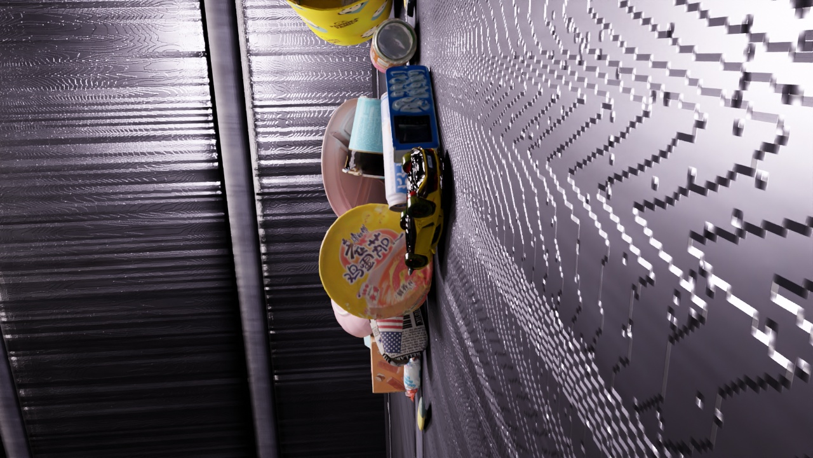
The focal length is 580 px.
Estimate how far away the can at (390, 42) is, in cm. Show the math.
Edge pixels: (385, 20), (385, 72)
Real size across the line of sight ~ 7.2 cm
Size in the image = 72 - 20 = 52 px
Distance = focal length * real size / size in the image = 580 * 7.2 / 52 = 80.3 cm
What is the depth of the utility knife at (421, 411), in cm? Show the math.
Edge pixels: (422, 396), (420, 430)
Real size across the line of sight ~ 5.0 cm
Size in the image = sqrt((422 - 420)**2 + (430 - 396)**2) = 34 px
Distance = focal length * real size / size in the image = 580 * 5.0 / 34 = 85.3 cm
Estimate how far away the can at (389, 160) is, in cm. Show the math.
Edge pixels: (387, 93), (394, 210)
Real size across the line of sight ~ 13.4 cm
Size in the image = sqrt((394 - 387)**2 + (210 - 93)**2) = 117 px
Distance = focal length * real size / size in the image = 580 * 13.4 / 117 = 66.4 cm
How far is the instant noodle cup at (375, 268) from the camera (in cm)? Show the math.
Edge pixels: (375, 203), (375, 319)
Real size across the line of sight ~ 14.6 cm
Size in the image = 319 - 203 = 116 px
Distance = focal length * real size / size in the image = 580 * 14.6 / 116 = 73.0 cm
